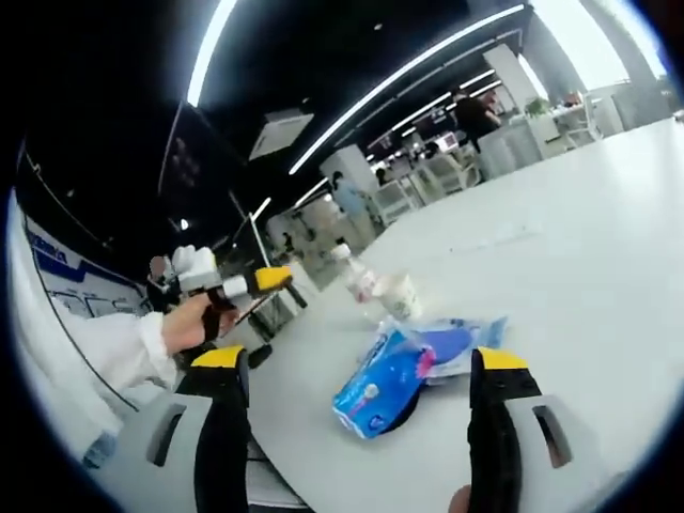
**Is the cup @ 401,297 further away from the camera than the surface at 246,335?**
No

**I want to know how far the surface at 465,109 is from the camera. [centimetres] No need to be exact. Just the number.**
203

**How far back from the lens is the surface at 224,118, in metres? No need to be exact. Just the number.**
2.25

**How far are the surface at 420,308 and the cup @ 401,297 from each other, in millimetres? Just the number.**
58

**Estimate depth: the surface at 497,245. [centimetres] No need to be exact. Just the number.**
43

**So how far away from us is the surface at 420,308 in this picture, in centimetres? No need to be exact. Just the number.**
41

